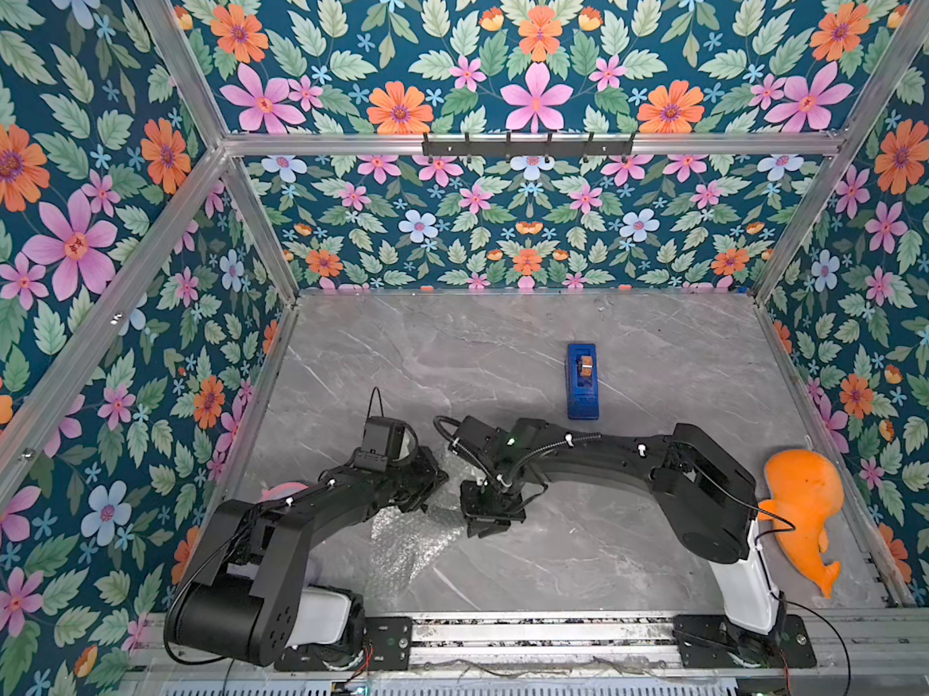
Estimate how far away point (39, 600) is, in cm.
60.7
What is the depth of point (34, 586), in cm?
60.1
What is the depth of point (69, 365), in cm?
60.9
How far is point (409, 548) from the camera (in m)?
0.84
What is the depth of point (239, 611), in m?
0.43
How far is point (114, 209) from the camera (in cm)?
72.0
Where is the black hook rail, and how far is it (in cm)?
(508, 147), 93.6 cm
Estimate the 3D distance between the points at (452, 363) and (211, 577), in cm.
68.0
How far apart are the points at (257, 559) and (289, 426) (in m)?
0.55
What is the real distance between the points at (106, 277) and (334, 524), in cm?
49.9
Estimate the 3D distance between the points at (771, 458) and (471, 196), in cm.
77.9
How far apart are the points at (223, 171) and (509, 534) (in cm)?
86.2
